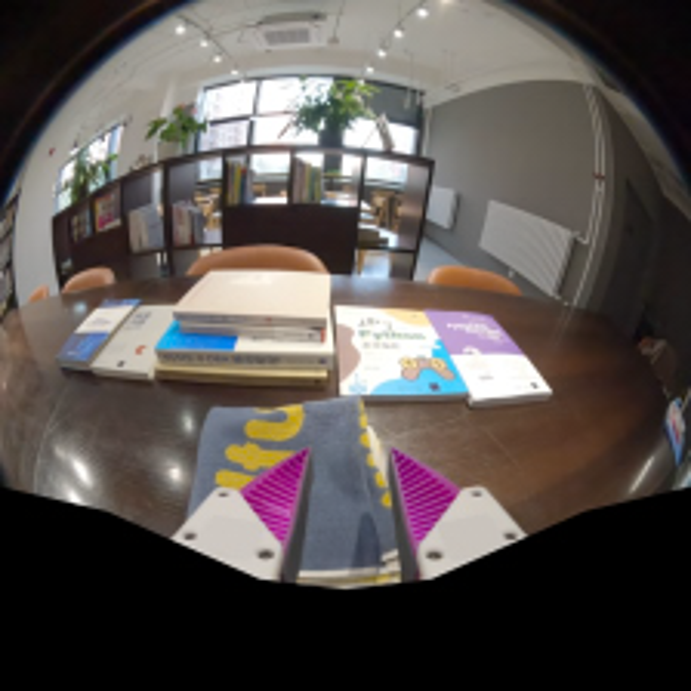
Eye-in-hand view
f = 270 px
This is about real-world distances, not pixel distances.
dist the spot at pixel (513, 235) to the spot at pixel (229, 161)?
2.871m

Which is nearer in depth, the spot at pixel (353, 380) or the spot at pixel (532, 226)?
the spot at pixel (353, 380)

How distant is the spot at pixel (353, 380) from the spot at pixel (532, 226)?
2.897m

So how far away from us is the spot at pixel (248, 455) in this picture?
0.225m

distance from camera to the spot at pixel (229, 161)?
1.080m

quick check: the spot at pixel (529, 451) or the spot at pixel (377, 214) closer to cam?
the spot at pixel (529, 451)

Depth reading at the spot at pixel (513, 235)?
2.441m

